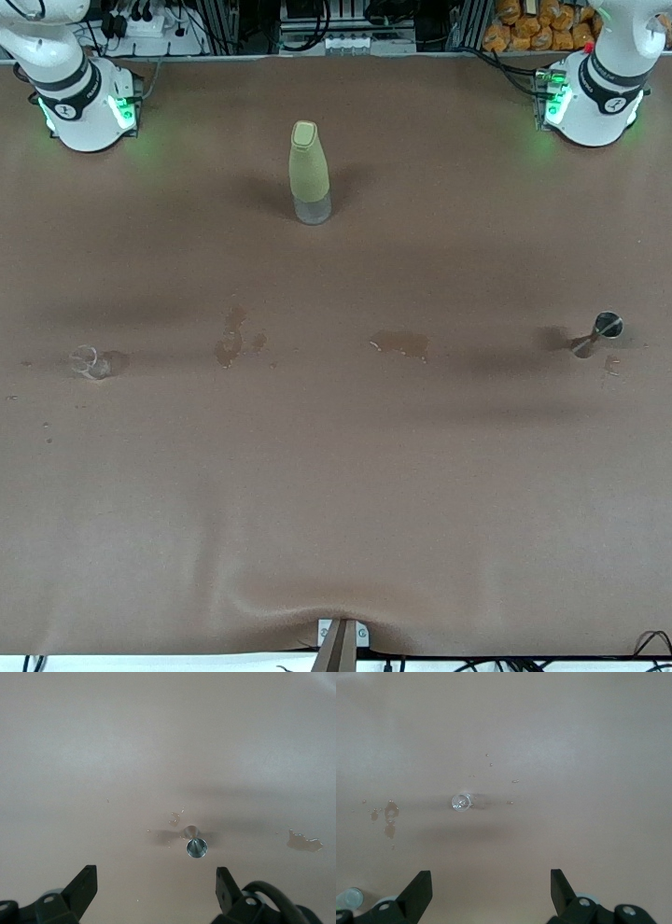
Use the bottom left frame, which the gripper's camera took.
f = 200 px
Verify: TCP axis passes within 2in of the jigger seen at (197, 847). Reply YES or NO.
NO.
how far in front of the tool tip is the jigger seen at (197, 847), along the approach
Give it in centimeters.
30.8
